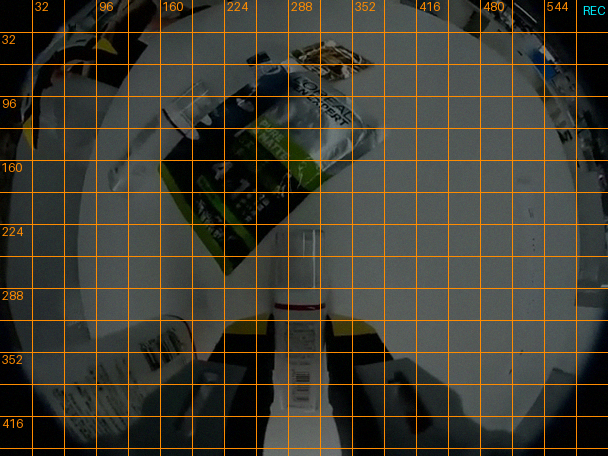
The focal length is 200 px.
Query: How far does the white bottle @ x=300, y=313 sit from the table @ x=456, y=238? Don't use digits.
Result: thirteen centimetres
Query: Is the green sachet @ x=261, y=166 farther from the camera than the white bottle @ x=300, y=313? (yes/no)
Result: yes
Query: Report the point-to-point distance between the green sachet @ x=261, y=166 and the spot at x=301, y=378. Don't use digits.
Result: fourteen centimetres
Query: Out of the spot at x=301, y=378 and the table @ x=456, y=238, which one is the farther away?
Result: the table @ x=456, y=238
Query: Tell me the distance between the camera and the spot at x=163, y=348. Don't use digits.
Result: six centimetres
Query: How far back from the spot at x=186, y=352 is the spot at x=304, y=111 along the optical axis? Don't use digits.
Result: six centimetres
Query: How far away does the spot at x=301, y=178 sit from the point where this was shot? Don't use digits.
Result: thirteen centimetres
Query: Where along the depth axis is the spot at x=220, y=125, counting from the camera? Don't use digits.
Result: fourteen centimetres
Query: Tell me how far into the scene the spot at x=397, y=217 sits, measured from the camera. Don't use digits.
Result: thirteen centimetres
